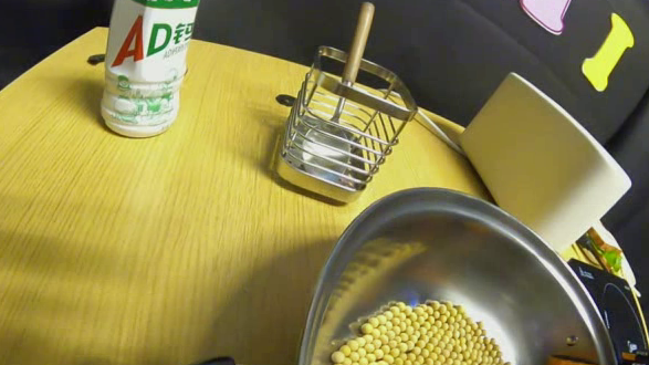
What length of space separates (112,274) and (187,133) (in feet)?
0.522

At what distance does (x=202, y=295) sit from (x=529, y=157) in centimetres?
41.5

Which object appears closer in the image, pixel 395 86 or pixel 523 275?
pixel 523 275

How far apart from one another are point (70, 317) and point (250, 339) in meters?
0.091

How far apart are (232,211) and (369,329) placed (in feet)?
0.400

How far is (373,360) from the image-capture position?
0.590 feet

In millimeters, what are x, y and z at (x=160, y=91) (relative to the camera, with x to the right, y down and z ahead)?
(-110, -78, 225)

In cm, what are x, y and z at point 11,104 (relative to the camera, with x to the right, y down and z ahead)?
(-25.4, -9.3, 20.8)

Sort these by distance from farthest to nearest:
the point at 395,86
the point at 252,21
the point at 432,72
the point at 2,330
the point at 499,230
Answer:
the point at 432,72 > the point at 252,21 > the point at 395,86 > the point at 499,230 > the point at 2,330

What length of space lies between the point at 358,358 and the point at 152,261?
13.2 centimetres

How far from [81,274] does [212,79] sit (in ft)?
0.989

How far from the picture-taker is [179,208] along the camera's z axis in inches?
8.08

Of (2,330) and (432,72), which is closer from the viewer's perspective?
(2,330)

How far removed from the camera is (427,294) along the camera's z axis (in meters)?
0.236

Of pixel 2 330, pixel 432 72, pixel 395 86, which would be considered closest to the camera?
pixel 2 330

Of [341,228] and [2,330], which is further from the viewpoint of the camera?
[341,228]

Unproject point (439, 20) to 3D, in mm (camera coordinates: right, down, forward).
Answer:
(236, -349, 584)

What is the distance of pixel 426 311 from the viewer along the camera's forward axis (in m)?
0.229

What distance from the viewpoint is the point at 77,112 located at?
236mm

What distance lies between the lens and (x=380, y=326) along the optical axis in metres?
0.203

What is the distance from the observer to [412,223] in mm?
212

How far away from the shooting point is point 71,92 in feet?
0.835

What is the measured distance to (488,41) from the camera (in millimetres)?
625
